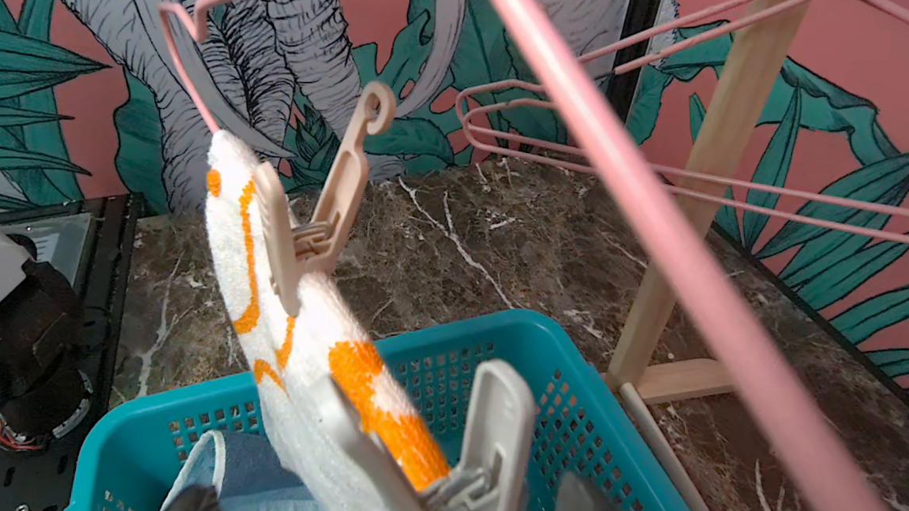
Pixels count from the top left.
How far must the end effector move forward until its tips are level with the basket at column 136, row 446 (centimeters)?
Answer:
19.3 cm
Could you work out how far sideways the hand needs to shift to line up with the basket (centimeters)?
Answer:
left 17.0 cm
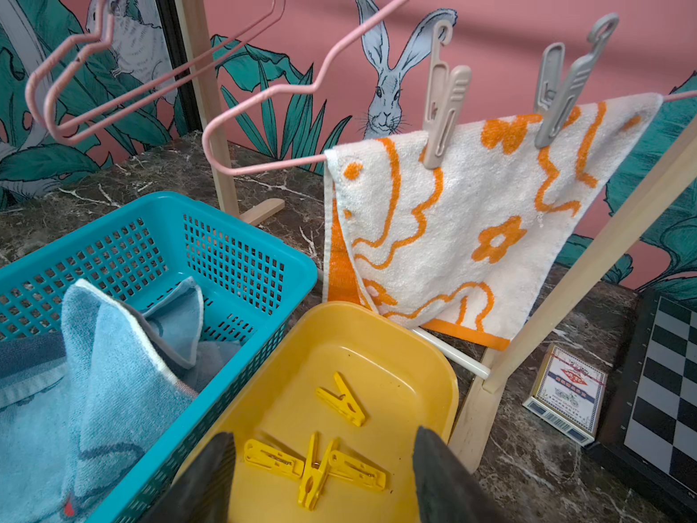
How far must the end effector move forward until its tips are level with the end clothespin at column 553, row 101 (centimeters)?
Answer:
16.9 cm
Could you work out how far sideways the hand needs to shift to line up with the end clothespin at column 553, row 101 (centimeters)?
Answer:
right 15.7 cm
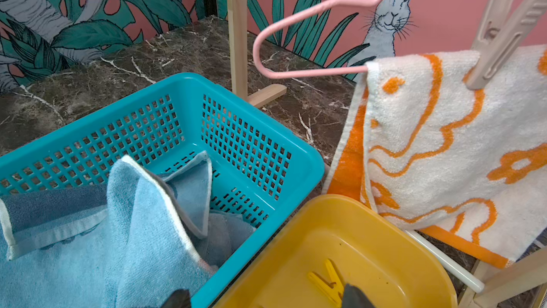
How far must the end effector move forward until its tips are level with the basket at column 184, row 117 (centimeters)?
Answer:
32.5 cm
Could you work out how far sideways the hand needs to shift to line up with the cream towel at column 467, row 165 (centimeters)?
Answer:
right 17.7 cm
